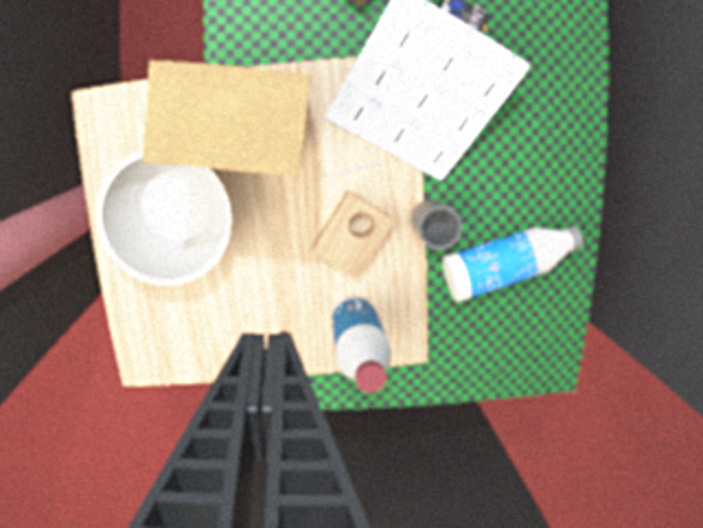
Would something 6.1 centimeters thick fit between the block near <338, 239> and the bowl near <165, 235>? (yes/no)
Yes
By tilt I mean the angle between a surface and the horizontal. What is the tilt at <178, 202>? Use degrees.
0
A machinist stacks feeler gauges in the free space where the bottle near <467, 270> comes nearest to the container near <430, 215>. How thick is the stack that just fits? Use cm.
1.9
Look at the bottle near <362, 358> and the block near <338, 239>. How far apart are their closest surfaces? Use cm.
2.9
